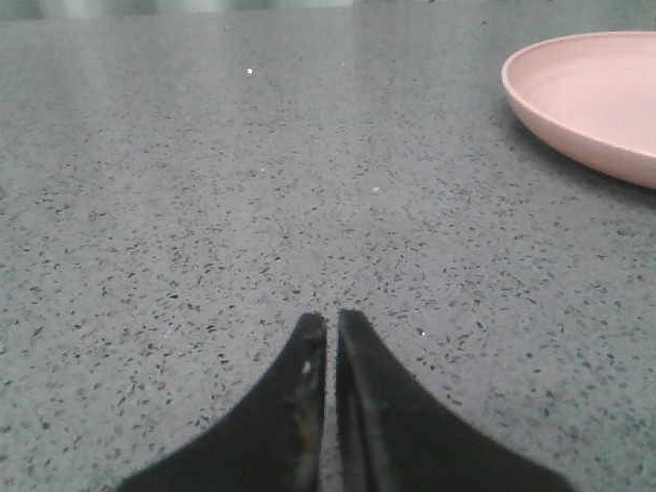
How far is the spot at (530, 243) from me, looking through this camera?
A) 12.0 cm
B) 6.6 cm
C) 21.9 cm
C
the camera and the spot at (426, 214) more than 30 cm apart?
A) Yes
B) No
B
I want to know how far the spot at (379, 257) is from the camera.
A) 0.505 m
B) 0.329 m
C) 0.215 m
C
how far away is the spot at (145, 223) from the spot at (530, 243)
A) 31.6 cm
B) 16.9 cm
B
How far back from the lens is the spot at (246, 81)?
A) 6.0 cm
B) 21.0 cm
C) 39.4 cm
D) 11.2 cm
C
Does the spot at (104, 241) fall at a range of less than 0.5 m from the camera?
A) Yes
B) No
A
